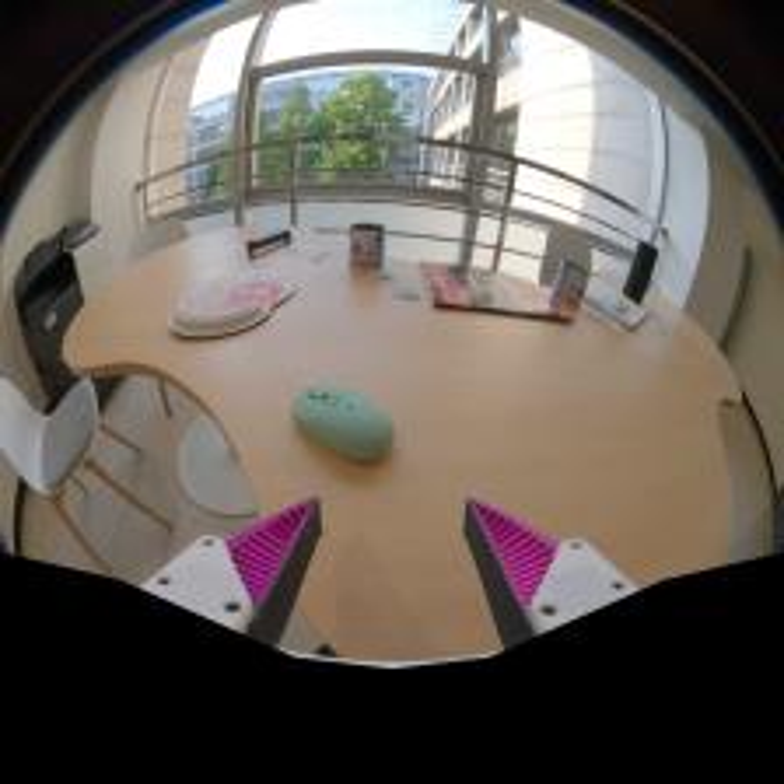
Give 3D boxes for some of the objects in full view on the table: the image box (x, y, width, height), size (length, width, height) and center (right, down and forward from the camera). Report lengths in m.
green computer mouse: [290, 385, 106, 77]; [0.093, 0.049, 0.029]; [-0.044, 0.029, 0.269] m

